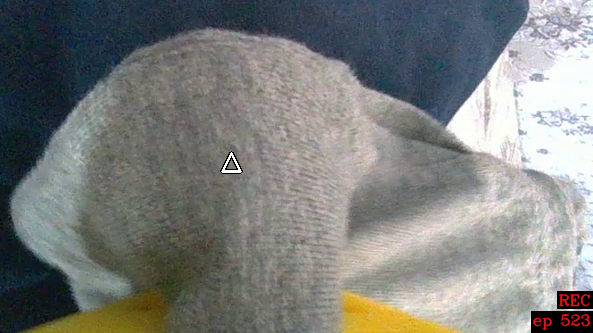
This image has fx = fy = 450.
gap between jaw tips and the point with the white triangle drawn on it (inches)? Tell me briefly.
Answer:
The fingertips are 2 inches from the point with the white triangle drawn on it.
